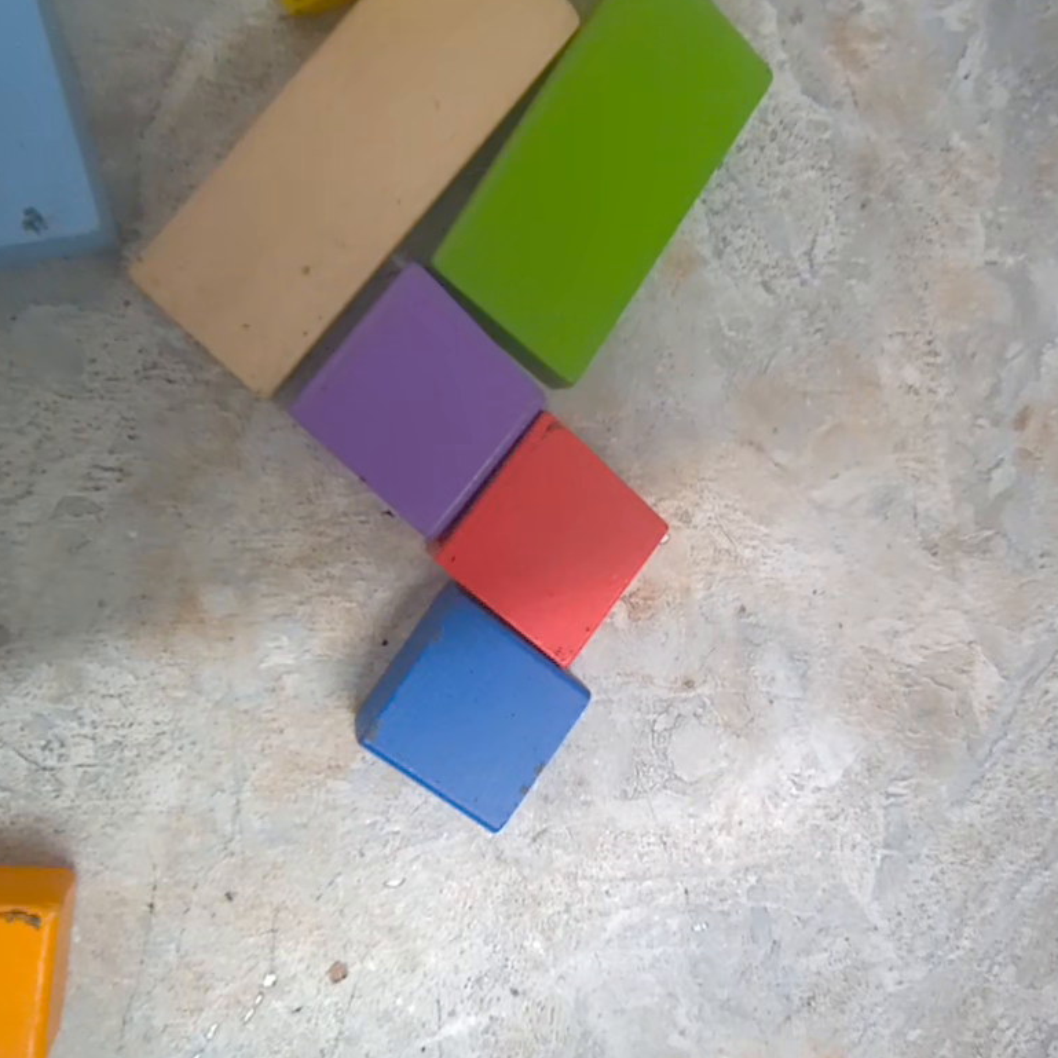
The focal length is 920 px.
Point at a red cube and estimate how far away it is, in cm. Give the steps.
Location: (548, 545)
Edges: (496, 614), (609, 469)
Apparent size = sqrt((609 - 496)^2 + (614 - 469)^2) = 184 px
Physical size ≈ 3.0 cm
Distance from the camera = focal length * physical size / apparent size = 920 * 3.0 / 184 = 15.0 cm
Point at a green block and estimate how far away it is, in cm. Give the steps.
Location: (621, 138)
Edges: (494, 334), (710, 0)
Apparent size = sqrt((710 - 494)^2 + (334 - 0)^2) = 398 px
Physical size ≈ 6.2 cm
Distance from the camera = focal length * physical size / apparent size = 920 * 6.2 / 398 = 14.3 cm
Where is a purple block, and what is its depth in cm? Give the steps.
Location: (420, 402)
Edges: (358, 475), (483, 330)
Apparent size = sqrt((483 - 358)^2 + (475 - 330)^2) = 191 px
Physical size ≈ 2.9 cm
Distance from the camera = focal length * physical size / apparent size = 920 * 2.9 / 191 = 14.0 cm
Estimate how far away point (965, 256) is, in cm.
18.8
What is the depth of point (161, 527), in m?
0.153
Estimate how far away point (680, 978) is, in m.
0.199
